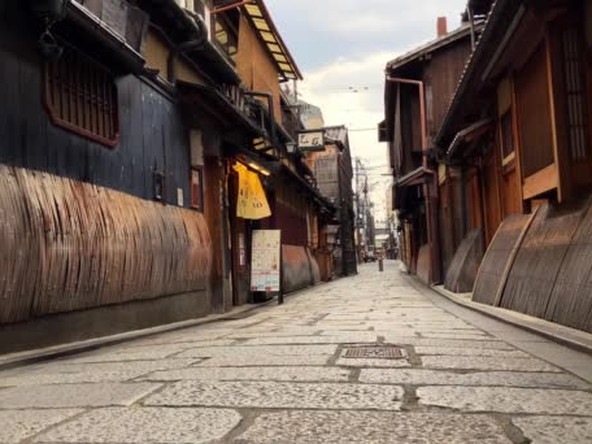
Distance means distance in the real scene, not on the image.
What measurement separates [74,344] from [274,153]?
51.3 feet

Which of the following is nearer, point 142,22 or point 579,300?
point 579,300

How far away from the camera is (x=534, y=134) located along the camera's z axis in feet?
37.5

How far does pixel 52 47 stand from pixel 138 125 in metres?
3.60

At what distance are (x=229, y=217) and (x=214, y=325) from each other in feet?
20.1

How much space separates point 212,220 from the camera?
16.3m

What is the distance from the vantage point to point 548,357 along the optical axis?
6758mm

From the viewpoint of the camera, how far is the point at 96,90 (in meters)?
10.6

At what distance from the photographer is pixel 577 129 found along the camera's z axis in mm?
9514

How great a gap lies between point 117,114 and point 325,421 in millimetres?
8432

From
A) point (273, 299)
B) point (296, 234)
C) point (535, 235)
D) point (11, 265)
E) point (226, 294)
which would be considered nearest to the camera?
point (11, 265)

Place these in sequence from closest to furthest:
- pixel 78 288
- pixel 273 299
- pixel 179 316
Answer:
pixel 78 288 < pixel 179 316 < pixel 273 299

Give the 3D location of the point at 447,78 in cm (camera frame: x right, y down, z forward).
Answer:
(588, -559, 2573)

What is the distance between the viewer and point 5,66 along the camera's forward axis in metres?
7.96

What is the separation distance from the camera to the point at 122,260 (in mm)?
10491

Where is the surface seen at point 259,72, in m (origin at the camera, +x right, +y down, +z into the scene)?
(-1.37, -5.54, 24.09)

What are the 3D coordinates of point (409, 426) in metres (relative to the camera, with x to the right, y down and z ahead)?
(0.68, 1.23, 3.96)

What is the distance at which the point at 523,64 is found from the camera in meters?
11.9

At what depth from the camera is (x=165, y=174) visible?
13.4m

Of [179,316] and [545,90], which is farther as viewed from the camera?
[179,316]

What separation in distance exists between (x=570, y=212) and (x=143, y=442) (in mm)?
7622

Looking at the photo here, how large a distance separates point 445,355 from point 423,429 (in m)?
3.31

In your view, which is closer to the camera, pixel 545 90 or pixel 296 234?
pixel 545 90
